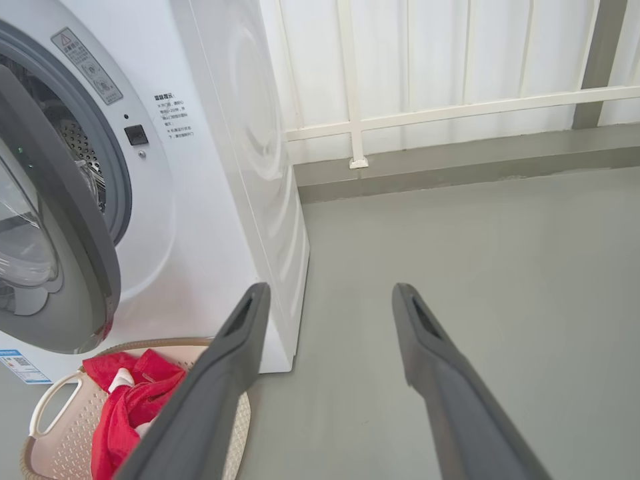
Operator: What's the range from the camera to the spot at <187, 167>, in centimetres? Answer in a sentence.
Robot: The camera sees the spot at <187, 167> at a depth of 40.8 cm.
Operator: which is deeper the spot at <488, 229> or the spot at <35, 359>
Answer in a sentence.
Robot: Of the two, the spot at <488, 229> and the spot at <35, 359>, the farther is the spot at <488, 229>.
Operator: Could you estimate how far the spot at <382, 231> is from the camera, in centimetres? Answer in a sentence.
Robot: The scene depth at the spot at <382, 231> is 107.3 cm.
Operator: Find the difference in distance from the camera, the spot at <564, 103> versus the spot at <241, 189>. Report lengths in centimetres. Answer in a sentence.
Robot: The depth offset of the spot at <564, 103> relative to the spot at <241, 189> is 79.1 cm.
Operator: Say the depth of the spot at <315, 281>. Report lengths in centimetres. Answer in a sentence.
Robot: Measured from the camera, the spot at <315, 281> is 89.4 cm away.
Operator: how far the spot at <187, 167> from the spot at <488, 229>
Report lengths in centimetres. Answer in a sentence.
Robot: Taking depth into account, the spot at <187, 167> and the spot at <488, 229> are 88.1 cm apart.
